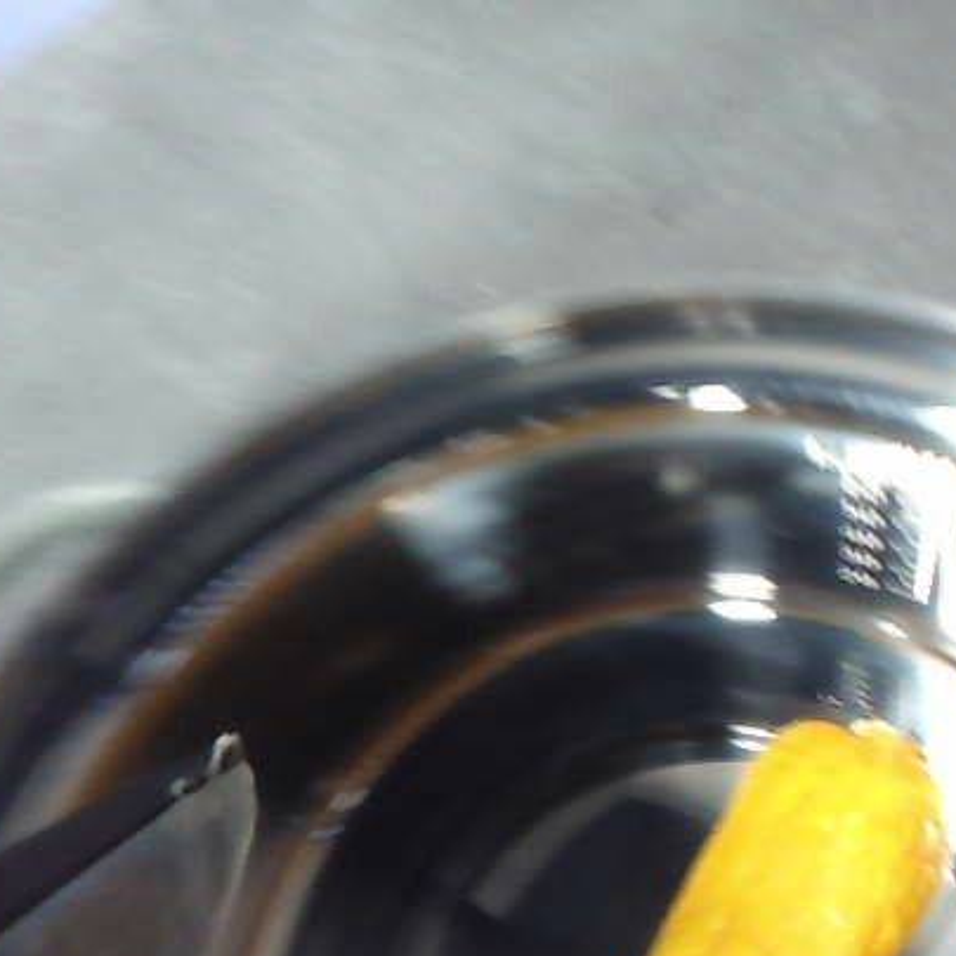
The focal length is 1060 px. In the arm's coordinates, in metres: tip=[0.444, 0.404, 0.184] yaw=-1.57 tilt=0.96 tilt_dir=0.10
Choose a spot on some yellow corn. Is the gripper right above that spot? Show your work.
Yellow corn: at (799, 924)
Spot straight below the gripper: (676, 915)
Offset right in the image ≈ 0.021 m
Offset up in the image ≈ -0.003 m
Image right, in the arm's axes = (cos(yaw), sin(yaw)) = (cos(-1.57), sin(-1.57)) = (0.001, -1.000)
Image up, in the arm's axes = (-sin(yaw), cos(yaw)) = (1.000, 0.001)
Move = offset right × image right + offset up × image up = 0.021 × (0.001, -1.000) + (-0.003) × (1.000, 0.001) = (-0.003, -0.021) m
Goal = tip + move = (0.444, 0.404) + (-0.003, -0.021) = (0.441, 0.383) m
Length of the move = √((-0.003)² + (-0.021)²) = 0.021 m
Lined up (within 0.02 m)? 0.021 ≥ 0.02, so no
